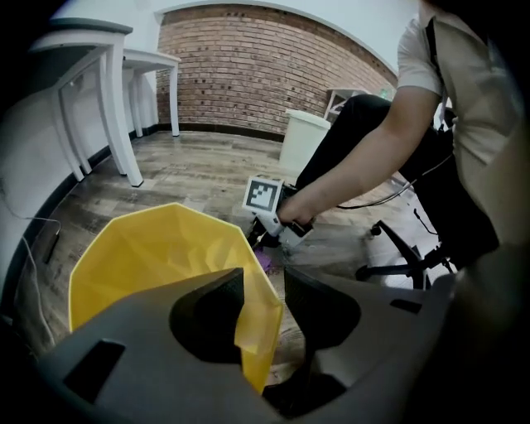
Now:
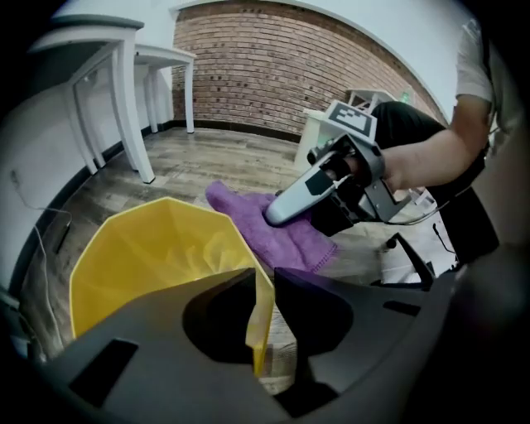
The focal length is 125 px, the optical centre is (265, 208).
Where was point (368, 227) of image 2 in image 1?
[352, 217]
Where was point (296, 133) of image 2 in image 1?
[279, 133]
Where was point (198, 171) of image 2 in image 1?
[186, 172]
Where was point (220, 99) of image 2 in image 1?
[205, 102]
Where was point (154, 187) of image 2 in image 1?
[143, 190]
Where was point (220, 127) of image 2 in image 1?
[205, 130]
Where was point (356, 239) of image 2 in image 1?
[342, 229]
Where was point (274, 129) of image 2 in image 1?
[258, 130]
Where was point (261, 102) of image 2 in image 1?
[245, 103]
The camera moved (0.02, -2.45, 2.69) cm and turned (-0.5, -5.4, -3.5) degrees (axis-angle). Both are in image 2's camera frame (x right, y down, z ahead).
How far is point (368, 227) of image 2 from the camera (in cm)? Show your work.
Match in image 1: (352, 217)
Lens distortion: too large to triangulate
Depth by eye ≈ 61.1 cm
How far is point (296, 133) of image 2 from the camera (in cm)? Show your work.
Match in image 1: (279, 133)
Lens distortion: too large to triangulate
Depth by eye ≈ 124.2 cm
